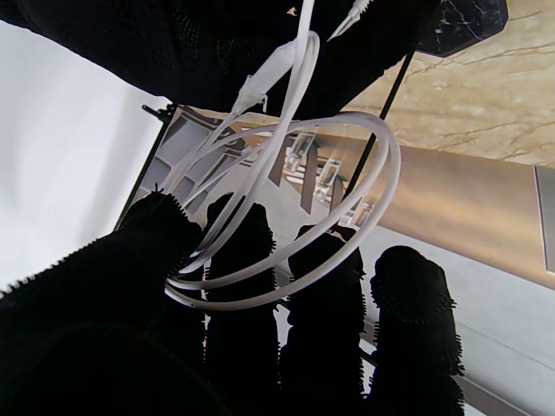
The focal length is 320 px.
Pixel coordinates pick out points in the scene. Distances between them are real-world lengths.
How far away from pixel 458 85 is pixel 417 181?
0.21 m

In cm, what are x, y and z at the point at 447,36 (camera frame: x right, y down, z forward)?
(12.8, -13.0, 25.7)

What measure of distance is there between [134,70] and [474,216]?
19.30 inches

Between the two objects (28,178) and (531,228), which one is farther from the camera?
(28,178)

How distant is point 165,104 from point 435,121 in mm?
760

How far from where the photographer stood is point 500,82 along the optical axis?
0.30 meters

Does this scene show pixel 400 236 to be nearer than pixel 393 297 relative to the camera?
No

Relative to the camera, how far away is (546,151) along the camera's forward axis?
0.38 m

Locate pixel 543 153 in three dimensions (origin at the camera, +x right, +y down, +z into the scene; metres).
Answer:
(0.296, -0.060, 0.381)

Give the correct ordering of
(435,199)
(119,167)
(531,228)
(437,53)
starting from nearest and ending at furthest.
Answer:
(437,53) < (531,228) < (435,199) < (119,167)

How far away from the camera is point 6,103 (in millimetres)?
1165

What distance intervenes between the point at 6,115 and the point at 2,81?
12.8 centimetres

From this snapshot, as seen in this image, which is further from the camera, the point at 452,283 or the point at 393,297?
the point at 452,283

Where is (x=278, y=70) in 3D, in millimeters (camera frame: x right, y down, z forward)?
(0, -48, 113)

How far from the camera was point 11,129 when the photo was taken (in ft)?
3.94

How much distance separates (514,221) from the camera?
0.44 meters

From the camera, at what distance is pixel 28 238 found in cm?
136.3

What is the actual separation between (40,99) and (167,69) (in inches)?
59.82

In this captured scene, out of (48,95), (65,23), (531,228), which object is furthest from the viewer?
(48,95)

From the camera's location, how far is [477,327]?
434mm

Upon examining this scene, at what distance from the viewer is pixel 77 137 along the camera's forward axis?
4.466 feet

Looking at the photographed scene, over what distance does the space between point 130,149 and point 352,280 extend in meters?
1.64

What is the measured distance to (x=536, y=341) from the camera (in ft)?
1.31
